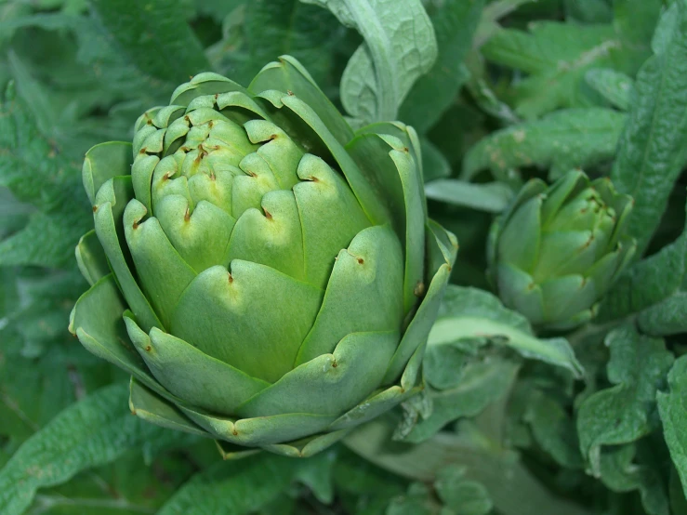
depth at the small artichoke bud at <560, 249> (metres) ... 0.390
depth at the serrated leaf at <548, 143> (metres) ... 0.436
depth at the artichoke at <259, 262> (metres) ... 0.333
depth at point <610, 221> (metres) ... 0.389
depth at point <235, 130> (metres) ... 0.349
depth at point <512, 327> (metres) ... 0.391
